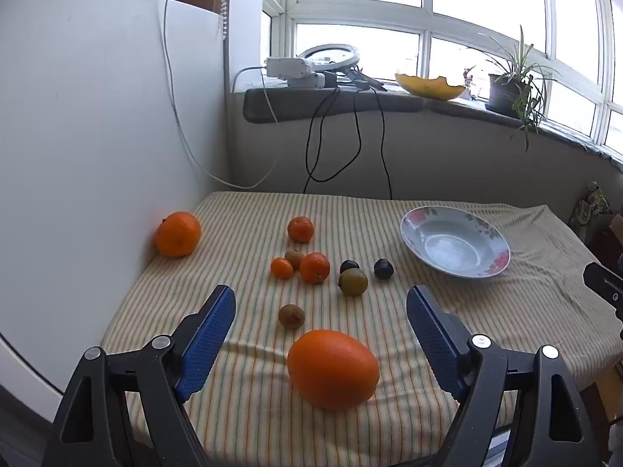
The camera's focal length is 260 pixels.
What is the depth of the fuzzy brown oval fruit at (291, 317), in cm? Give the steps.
Actual span ≈ 2.7 cm
Opposite edges: (281, 307), (301, 326)
Span in the image = √((301 - 281)² + (326 - 307)²) = 28 px
Depth = focal length · actual span / span in the image = 260 · 2.7 / 28 = 25.1 cm
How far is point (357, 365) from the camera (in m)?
0.17
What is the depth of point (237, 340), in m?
0.23
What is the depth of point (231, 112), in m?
0.57
